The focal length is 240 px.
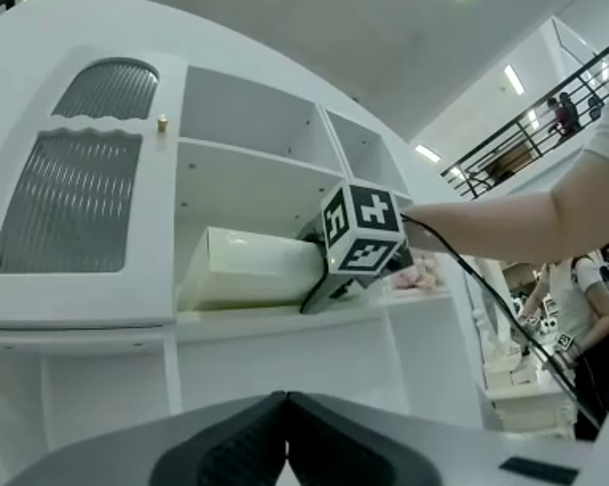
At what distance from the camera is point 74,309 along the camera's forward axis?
0.609ft

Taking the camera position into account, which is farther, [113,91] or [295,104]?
[295,104]

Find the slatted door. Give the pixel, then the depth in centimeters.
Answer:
[80,192], 24.5 centimeters

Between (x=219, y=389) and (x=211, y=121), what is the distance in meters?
0.73

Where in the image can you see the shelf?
[249,324]

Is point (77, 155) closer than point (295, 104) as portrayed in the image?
Yes

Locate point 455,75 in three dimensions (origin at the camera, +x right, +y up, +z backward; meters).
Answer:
(3.099, 3.469, -4.121)

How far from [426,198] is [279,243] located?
1456 millimetres

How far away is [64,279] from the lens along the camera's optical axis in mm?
192

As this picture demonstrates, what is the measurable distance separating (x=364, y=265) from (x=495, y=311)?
1764 mm

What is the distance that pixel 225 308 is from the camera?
313 mm

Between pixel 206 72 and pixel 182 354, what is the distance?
696mm

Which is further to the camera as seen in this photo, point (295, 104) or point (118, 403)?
point (295, 104)

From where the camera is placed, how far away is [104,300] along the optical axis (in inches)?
8.20

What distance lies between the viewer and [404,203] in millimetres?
738

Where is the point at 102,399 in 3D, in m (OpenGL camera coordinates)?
(-0.374, -0.285, -0.300)

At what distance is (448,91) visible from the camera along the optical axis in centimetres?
442.5

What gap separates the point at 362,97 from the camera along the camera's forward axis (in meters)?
4.55

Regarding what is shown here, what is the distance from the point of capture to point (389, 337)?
0.76m
